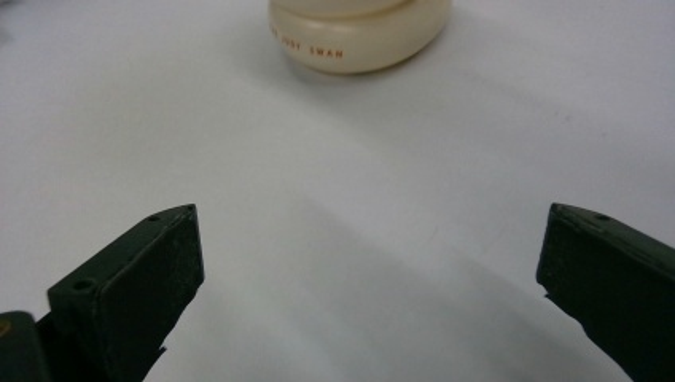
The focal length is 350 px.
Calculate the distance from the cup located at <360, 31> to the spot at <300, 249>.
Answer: 0.103 metres.
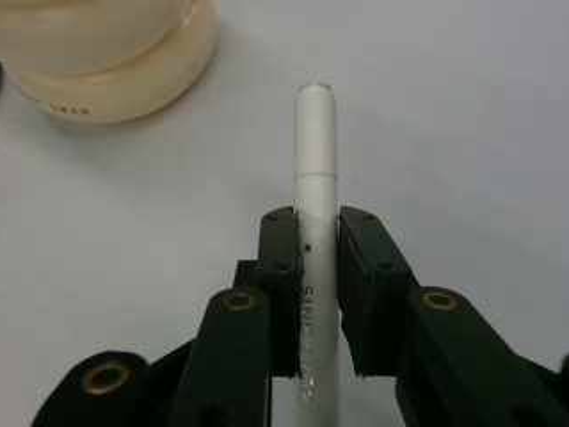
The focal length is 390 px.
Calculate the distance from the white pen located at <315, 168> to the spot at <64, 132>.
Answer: 0.151 metres.
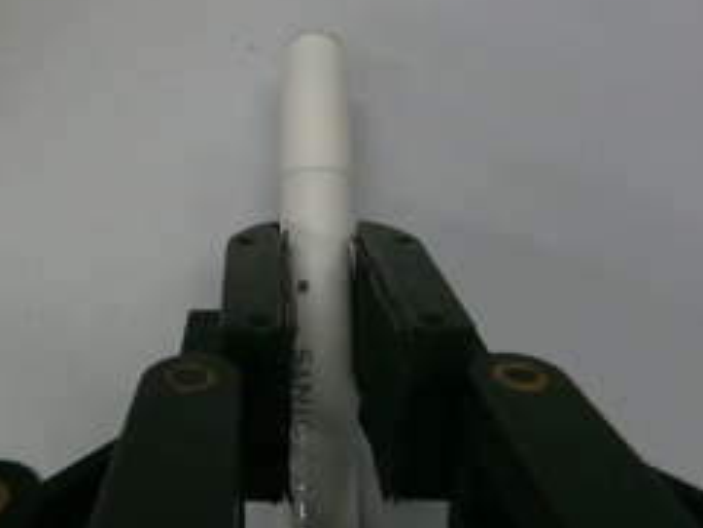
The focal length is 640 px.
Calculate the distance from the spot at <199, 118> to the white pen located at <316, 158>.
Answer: 0.043 metres.
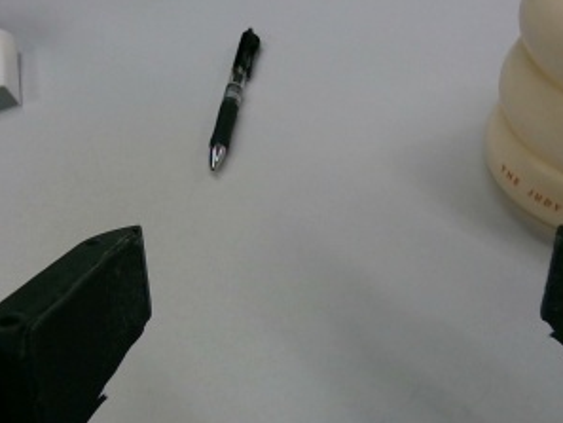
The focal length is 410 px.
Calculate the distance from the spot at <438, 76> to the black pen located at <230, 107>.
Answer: 0.137 metres.
